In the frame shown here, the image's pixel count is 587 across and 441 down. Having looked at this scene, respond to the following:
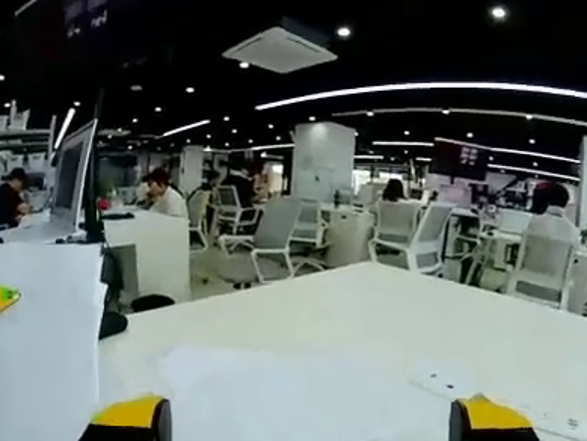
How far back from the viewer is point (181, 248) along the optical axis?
6.811 ft

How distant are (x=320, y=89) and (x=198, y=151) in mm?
2115

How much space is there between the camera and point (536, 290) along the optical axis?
1.699 metres

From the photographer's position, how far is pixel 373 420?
0.971 feet

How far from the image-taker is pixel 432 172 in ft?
9.148

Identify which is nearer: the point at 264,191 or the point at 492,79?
the point at 492,79

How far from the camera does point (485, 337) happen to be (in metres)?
0.500

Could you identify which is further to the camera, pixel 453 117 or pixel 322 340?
pixel 453 117

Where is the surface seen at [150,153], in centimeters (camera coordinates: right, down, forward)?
(-238.9, -117.4, 487.1)

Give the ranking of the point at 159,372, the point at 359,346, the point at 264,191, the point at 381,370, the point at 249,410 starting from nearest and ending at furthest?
1. the point at 249,410
2. the point at 159,372
3. the point at 381,370
4. the point at 359,346
5. the point at 264,191

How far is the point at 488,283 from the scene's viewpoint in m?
3.333

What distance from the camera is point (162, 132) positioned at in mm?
4846

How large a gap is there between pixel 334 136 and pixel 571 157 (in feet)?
13.186

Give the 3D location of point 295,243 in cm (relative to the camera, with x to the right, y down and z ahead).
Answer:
(1.6, 25.6, 347.9)

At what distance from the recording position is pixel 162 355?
0.407 meters

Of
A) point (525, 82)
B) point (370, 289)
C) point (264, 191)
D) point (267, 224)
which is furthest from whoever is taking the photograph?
point (264, 191)

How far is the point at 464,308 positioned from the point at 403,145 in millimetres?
4311

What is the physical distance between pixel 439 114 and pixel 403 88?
3.848ft

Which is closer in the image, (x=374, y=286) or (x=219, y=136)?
(x=374, y=286)

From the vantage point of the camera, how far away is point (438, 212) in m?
1.953

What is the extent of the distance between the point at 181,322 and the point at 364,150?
464.6 cm

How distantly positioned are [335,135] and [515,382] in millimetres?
4524

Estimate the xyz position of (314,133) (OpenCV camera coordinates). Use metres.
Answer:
(0.301, -1.294, 4.594)
